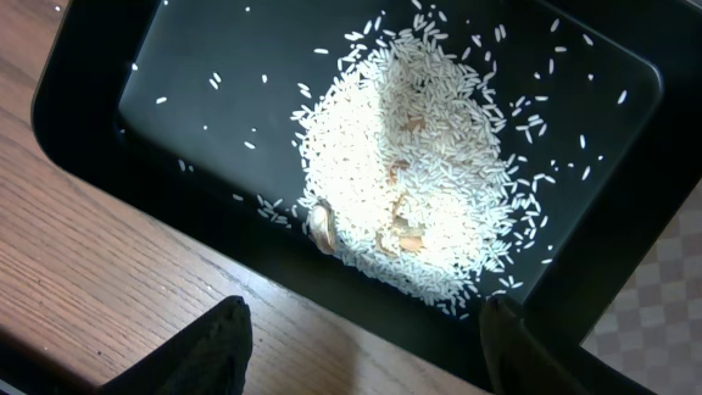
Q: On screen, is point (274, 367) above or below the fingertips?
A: below
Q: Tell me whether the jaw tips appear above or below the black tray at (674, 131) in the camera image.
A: below
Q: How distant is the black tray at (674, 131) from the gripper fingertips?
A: 7.2 in
